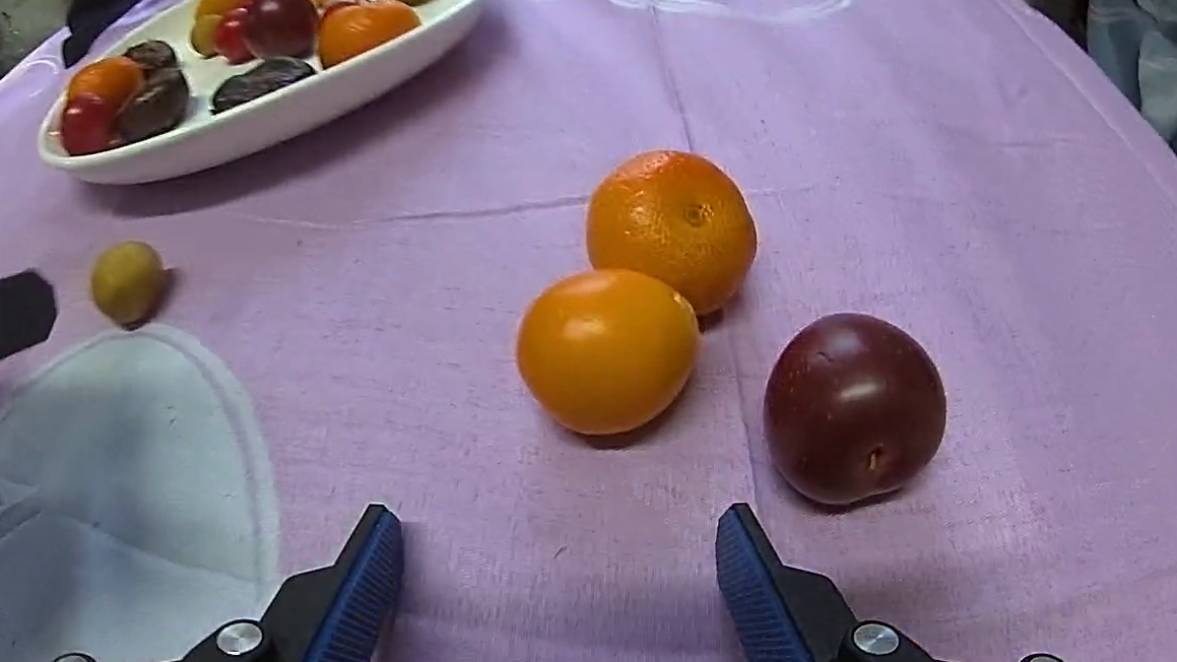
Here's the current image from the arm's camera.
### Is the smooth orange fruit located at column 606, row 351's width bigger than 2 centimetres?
yes

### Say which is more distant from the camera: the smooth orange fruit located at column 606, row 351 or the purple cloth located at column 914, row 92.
the purple cloth

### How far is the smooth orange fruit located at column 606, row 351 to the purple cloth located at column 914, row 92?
19.8 centimetres

